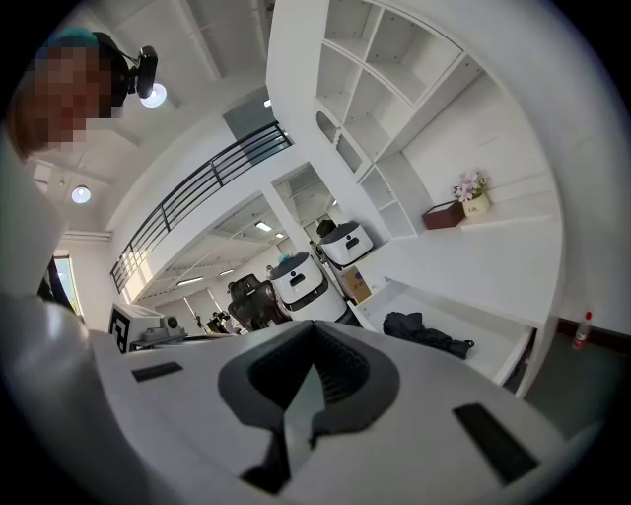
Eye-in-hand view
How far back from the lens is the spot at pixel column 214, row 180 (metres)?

Depth: 2.49 metres.

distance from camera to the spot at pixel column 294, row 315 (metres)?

1.49 metres or so.

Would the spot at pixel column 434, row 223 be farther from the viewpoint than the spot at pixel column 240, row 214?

no

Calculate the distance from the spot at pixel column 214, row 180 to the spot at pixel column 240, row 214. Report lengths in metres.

My estimate is 0.94 metres.

